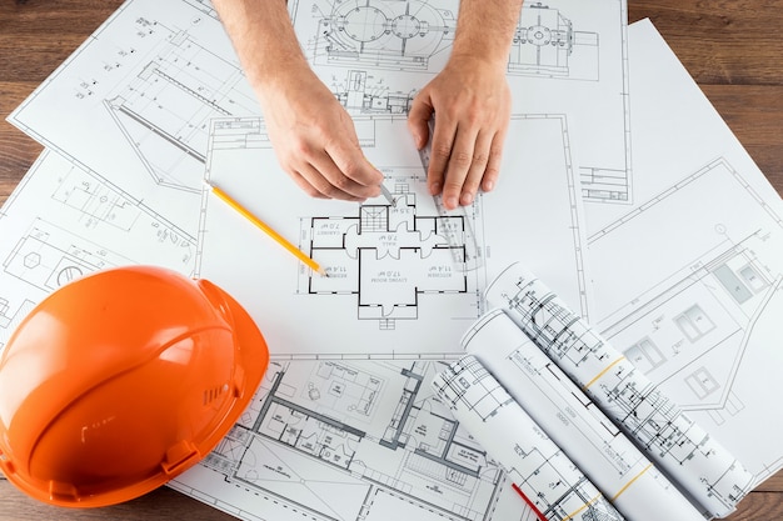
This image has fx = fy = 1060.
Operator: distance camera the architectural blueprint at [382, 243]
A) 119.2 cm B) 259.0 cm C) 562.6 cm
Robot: A)
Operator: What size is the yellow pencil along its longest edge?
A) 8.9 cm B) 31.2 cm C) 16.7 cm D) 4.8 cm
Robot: C)
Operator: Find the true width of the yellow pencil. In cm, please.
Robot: 0.8 cm
